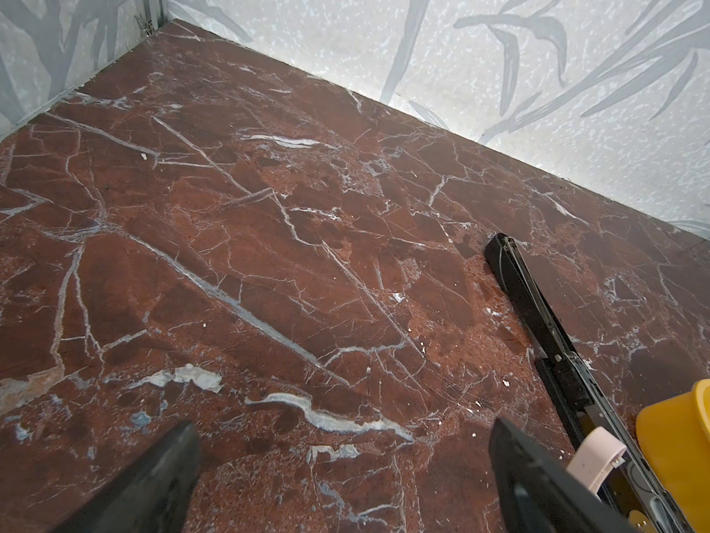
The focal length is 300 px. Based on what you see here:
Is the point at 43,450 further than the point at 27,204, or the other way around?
the point at 27,204

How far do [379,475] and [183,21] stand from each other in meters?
0.604

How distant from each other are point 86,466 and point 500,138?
0.688m

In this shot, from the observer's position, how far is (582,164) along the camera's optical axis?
2.028ft

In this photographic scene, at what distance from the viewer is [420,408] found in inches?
9.80

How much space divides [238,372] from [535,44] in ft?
1.966

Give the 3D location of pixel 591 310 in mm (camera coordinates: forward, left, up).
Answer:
(400, -300, -52)

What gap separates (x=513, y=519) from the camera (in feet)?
0.275

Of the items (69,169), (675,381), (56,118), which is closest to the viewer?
(69,169)

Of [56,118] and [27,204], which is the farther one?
[56,118]

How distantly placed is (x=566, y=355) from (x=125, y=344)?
36.9 centimetres

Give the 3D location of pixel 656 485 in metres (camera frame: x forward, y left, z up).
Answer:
(0.249, -0.236, -0.161)

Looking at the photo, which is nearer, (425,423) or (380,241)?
(425,423)

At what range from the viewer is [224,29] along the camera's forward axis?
1.592 feet

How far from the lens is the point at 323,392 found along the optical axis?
22.8 centimetres

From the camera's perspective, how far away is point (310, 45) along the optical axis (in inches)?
19.61

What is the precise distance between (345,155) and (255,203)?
0.499ft

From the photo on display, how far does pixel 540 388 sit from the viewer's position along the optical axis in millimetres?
302

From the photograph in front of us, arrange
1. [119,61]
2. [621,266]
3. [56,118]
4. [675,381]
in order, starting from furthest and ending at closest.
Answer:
1. [621,266]
2. [675,381]
3. [119,61]
4. [56,118]

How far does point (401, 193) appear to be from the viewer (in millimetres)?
398

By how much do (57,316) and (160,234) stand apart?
0.087 meters

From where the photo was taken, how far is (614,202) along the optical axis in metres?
0.619

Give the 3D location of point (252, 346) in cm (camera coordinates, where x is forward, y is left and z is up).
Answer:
(22.8, 7.9, -5.7)
